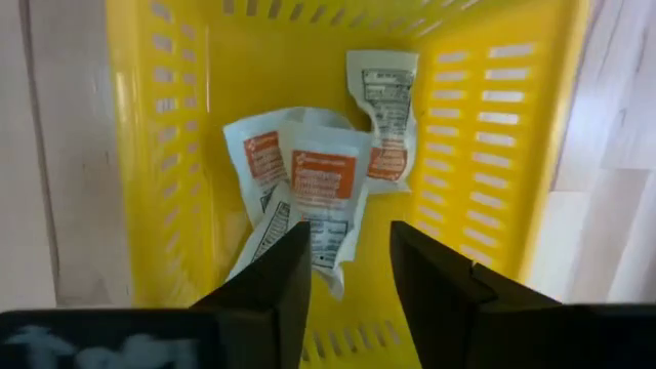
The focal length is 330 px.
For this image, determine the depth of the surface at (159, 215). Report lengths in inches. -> Looks like 3.1 in.
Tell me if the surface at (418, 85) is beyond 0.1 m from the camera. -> Yes.
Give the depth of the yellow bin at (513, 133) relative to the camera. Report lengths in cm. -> 10.6 cm from the camera.
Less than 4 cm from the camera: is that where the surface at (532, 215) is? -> No.
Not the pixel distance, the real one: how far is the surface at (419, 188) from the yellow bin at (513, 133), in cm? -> That's roughly 4.8 cm.
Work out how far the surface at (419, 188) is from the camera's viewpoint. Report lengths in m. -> Looks like 0.147 m.
